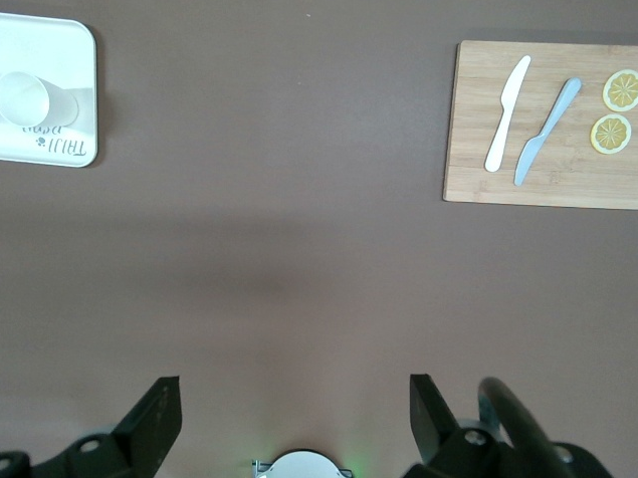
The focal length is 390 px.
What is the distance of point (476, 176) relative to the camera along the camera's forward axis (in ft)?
1.975

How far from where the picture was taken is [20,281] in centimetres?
68.1

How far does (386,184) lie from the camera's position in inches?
24.57

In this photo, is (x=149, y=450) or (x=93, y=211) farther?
(x=93, y=211)

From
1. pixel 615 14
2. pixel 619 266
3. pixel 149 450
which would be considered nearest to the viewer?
pixel 149 450

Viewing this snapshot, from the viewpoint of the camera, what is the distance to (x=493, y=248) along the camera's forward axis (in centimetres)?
63.6

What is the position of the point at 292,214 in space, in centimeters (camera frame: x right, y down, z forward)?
(-4.3, -4.0, 63.9)

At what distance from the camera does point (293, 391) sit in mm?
700

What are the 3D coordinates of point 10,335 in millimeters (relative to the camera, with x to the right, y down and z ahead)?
(-560, 176, 702)

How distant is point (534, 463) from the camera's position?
9.6 centimetres

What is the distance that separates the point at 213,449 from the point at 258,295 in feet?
1.055

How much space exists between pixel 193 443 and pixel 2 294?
1.431 ft

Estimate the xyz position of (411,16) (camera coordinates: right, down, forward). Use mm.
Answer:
(138, -333, 576)

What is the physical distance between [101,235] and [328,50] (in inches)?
18.90

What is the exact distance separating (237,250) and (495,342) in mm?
471

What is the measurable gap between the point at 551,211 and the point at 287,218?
0.426 metres

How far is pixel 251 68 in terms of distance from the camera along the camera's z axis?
0.599m

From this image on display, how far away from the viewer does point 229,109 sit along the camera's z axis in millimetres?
612

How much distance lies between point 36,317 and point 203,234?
35.0 cm

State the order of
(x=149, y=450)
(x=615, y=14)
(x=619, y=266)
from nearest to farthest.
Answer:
(x=149, y=450)
(x=615, y=14)
(x=619, y=266)

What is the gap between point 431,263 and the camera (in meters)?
0.645

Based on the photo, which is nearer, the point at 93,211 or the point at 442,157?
the point at 442,157

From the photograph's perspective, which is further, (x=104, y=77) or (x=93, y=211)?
(x=93, y=211)
